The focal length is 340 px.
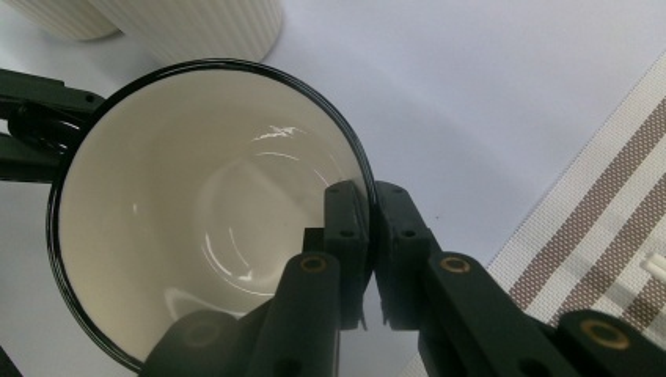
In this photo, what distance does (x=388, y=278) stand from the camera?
0.08 metres

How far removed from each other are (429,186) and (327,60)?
0.322 ft

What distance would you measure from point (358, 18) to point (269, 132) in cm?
13.1

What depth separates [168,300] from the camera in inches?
3.98

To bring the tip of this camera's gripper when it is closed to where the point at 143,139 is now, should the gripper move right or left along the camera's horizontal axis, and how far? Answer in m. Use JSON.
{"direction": "left", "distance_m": 0.059}

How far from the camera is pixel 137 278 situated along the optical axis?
3.66 inches

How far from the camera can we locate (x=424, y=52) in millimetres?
205

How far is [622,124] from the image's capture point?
0.18 meters

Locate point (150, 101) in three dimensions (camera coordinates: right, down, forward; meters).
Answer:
(-0.044, -0.021, 0.083)

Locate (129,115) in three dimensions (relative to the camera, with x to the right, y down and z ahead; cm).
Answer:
(-4.9, -1.8, 8.2)

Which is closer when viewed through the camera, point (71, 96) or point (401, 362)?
point (71, 96)

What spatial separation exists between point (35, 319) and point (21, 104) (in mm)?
159

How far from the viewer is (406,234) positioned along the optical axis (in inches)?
3.10

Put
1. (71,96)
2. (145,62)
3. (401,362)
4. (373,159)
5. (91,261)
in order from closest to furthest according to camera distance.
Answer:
(91,261) → (71,96) → (401,362) → (373,159) → (145,62)

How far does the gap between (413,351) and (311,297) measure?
0.13 m

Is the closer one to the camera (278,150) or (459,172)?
(278,150)

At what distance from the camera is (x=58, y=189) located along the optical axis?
0.245 ft

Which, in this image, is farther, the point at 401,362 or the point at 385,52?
the point at 385,52

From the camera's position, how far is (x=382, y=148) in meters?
0.20

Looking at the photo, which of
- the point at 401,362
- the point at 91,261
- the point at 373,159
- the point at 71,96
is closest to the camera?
the point at 91,261

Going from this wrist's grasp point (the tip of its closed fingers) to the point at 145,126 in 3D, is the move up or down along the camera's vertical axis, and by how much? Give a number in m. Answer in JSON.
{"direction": "up", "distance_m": 0.023}

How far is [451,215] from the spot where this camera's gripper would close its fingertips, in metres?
0.09

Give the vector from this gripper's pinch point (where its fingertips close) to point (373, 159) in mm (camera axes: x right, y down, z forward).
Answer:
(14, -23, 81)

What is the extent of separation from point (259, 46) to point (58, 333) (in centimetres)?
19.8

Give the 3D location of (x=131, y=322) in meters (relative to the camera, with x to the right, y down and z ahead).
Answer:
(-0.049, 0.033, 0.082)

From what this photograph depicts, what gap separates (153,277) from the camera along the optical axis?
10.1 cm

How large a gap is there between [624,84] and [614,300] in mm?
119
